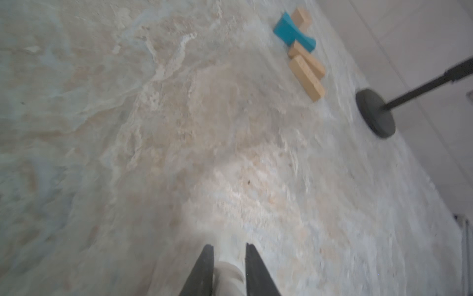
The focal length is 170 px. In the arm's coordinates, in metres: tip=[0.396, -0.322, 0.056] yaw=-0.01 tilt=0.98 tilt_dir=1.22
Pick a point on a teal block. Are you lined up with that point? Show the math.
Teal block: pixel (288, 32)
Spot straight below the gripper: (206, 245)
Gap right in the picture ≈ 0.120 m
Gap up in the picture ≈ 0.300 m
Picture right, in the arm's axes = (cos(yaw), sin(yaw)) = (cos(-0.01), sin(-0.01)) = (1.000, -0.010)
Picture up, in the arm's axes = (-sin(yaw), cos(yaw)) = (0.010, 1.000)
Move = gap right * picture right + gap up * picture up = 0.120 * (1.000, -0.010) + 0.300 * (0.010, 1.000) = (0.123, 0.299) m
Target = tip + move = (0.396, -0.322) + (0.123, 0.299) = (0.519, -0.023) m
Distance to move = sqrt(0.123^2 + 0.299^2) = 0.323 m
Lined up (within 0.02 m)? 0.323 >= 0.02, so no
